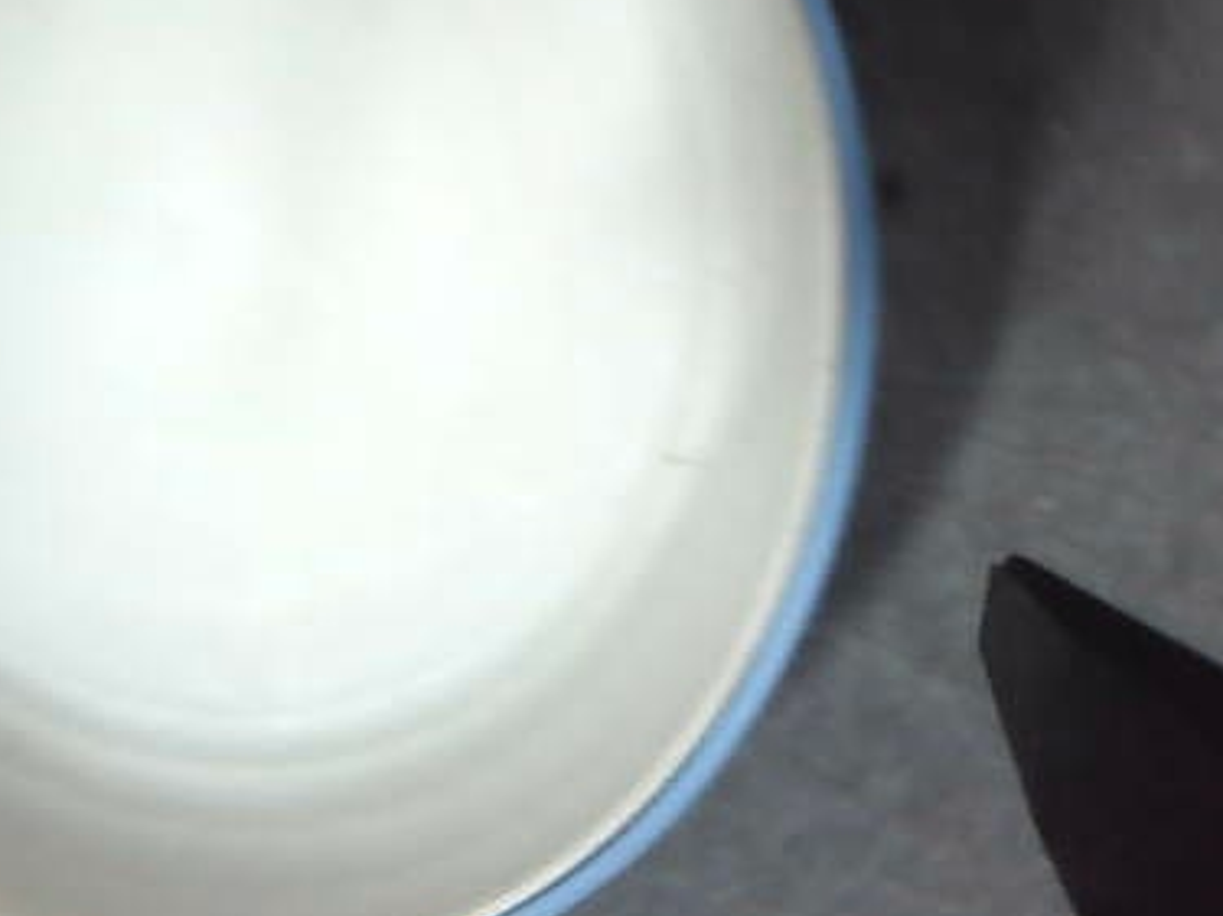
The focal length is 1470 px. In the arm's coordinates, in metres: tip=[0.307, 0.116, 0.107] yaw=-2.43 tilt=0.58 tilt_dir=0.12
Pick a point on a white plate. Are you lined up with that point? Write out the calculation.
White plate: pixel (167, 145)
Where the gripper would land: (696, 474)
Offset right in the picture ≈ -0.084 m
Offset up in the picture ≈ 0.040 m
Picture right, in the arm's axes = (cos(yaw), sin(yaw)) = (cos(-2.43), sin(-2.43)) = (-0.757, -0.653)
Picture up, in the arm's axes = (-sin(yaw), cos(yaw)) = (0.653, -0.757)
Move = offset right · picture right + offset up · picture up = -0.084 · (-0.757, -0.653) + 0.040 · (0.653, -0.757) = (0.090, 0.025) m
Goal = tip + move = (0.307, 0.116) + (0.090, 0.025) = (0.397, 0.141) m
Length of the move = √(0.090² + 0.025²) = 0.093 m
Lined up (within 0.02 m)? 0.093 ≥ 0.02, so no
